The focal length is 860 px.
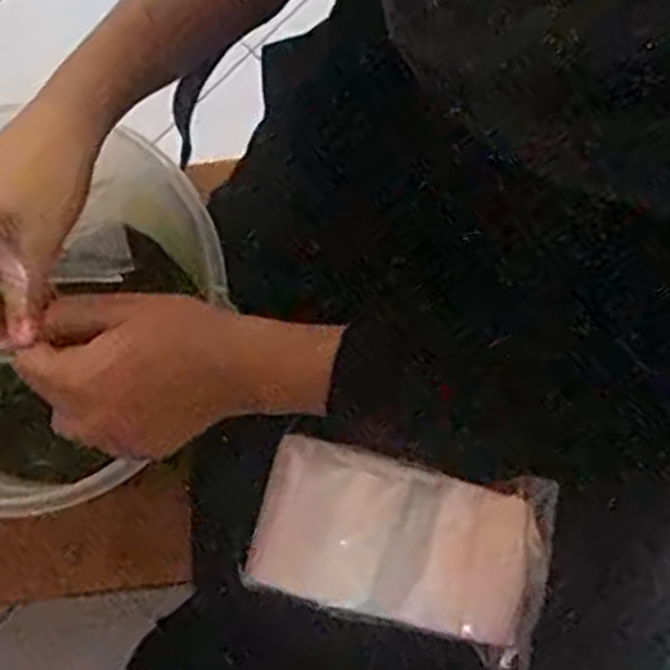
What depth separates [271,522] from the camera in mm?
423

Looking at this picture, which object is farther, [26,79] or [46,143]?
[26,79]

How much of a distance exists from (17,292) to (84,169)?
63mm

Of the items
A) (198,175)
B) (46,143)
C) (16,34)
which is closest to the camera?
(46,143)

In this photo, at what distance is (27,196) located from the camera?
363 mm

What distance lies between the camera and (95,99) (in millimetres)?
375

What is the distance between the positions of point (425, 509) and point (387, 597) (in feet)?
0.153

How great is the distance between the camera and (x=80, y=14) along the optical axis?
114.3cm

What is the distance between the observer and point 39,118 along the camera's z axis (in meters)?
0.368

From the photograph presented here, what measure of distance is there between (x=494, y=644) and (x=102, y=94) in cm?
32.2

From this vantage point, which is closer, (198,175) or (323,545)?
(323,545)

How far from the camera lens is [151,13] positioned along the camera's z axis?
382 millimetres

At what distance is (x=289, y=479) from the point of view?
430 millimetres

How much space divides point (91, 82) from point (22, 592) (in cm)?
35.3

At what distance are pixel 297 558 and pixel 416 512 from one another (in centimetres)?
6.4

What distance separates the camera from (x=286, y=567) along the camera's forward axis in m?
0.416

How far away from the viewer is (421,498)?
437 mm

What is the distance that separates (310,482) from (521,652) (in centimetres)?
13.2

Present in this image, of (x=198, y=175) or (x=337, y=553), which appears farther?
(x=198, y=175)

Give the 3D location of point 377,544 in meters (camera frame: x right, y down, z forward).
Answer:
(0.021, 0.103, 0.424)

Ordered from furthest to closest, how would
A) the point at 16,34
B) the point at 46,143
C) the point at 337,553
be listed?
the point at 16,34 > the point at 337,553 > the point at 46,143

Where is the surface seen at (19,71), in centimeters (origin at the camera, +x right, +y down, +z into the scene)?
(-42.4, -35.4, 113.0)

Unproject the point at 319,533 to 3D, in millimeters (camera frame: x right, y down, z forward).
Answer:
(-8, 97, 422)
